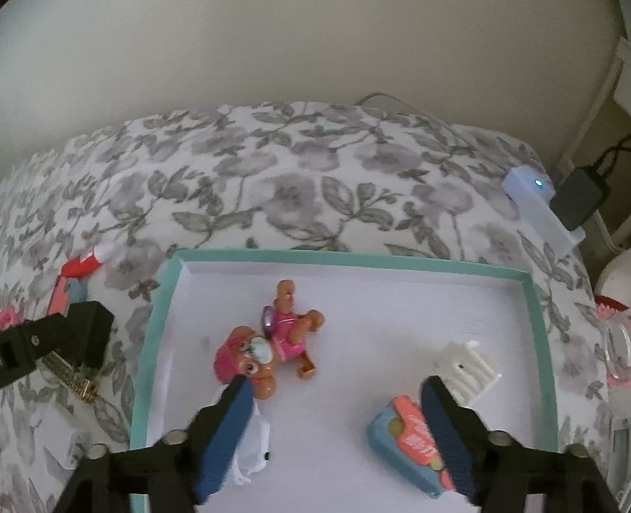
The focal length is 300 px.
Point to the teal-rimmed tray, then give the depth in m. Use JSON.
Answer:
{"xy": [534, 326], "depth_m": 0.186}

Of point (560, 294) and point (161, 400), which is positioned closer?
point (161, 400)

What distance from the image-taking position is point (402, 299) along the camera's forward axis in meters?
0.221

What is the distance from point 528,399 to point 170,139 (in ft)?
1.703

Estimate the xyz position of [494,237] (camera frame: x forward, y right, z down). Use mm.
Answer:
(260, 180, -25)

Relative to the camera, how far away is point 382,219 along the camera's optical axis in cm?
27.1

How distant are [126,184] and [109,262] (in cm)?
12.6

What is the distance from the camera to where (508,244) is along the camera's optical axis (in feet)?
0.840

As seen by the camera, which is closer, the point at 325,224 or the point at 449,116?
the point at 325,224

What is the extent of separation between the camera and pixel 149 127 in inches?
16.10

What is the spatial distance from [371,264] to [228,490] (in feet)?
0.639

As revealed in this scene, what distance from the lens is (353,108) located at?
39.4 centimetres

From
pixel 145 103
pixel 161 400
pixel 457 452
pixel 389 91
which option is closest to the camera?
pixel 457 452

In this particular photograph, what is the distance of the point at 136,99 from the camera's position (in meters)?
0.430

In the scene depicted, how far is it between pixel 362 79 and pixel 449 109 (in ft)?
0.474

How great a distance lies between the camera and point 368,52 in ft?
1.175

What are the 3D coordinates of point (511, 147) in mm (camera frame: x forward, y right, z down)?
(358, 291, -179)

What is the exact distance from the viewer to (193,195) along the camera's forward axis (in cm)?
29.9
